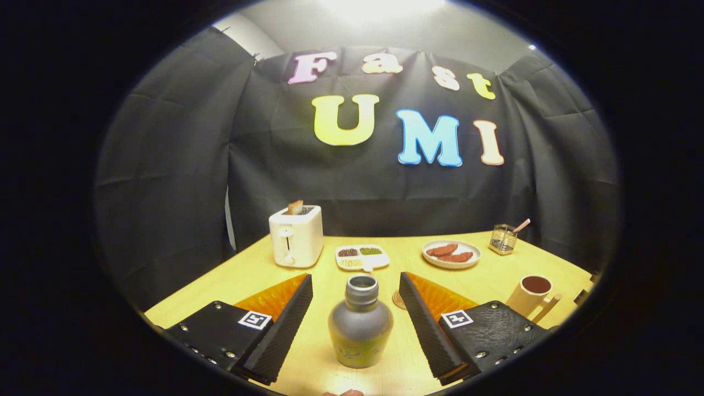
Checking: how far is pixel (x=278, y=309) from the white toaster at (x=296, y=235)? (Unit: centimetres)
33.2 cm
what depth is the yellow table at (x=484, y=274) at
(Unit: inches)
13.0 in
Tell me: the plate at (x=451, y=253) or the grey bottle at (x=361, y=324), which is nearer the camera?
the grey bottle
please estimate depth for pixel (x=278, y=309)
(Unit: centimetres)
8.0 cm
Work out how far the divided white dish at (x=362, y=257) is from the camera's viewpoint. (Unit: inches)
19.1 in
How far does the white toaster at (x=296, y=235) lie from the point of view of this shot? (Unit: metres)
0.398 m
